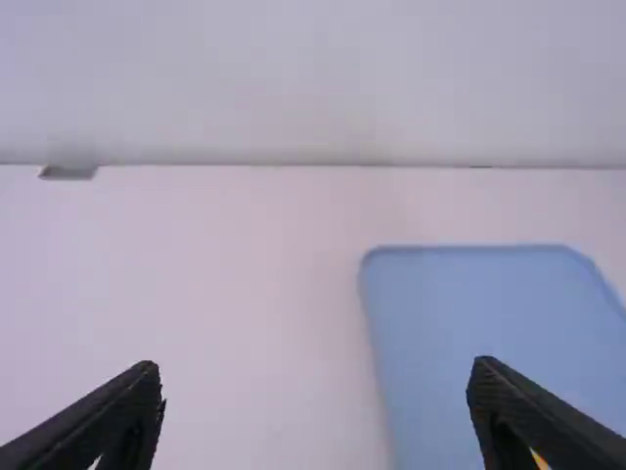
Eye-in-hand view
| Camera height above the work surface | 32 cm |
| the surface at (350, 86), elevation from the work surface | 11 cm |
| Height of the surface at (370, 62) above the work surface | 14 cm |
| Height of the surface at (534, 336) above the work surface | 0 cm |
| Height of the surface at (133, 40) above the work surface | 15 cm |
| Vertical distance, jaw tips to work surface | 23 cm |
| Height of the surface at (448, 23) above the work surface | 19 cm |
